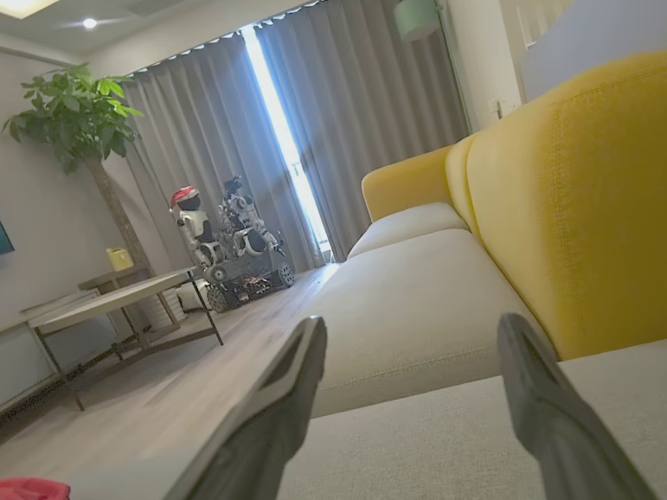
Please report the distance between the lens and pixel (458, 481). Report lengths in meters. Roughly 0.307 meters.
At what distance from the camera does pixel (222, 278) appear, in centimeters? That's 361.1 centimeters.
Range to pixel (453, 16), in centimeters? 291.1 centimeters.
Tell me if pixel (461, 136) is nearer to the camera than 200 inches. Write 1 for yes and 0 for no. 1
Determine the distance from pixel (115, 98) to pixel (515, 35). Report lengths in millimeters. Close to 3164 millimeters.
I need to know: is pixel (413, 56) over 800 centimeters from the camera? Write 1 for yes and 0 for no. 0
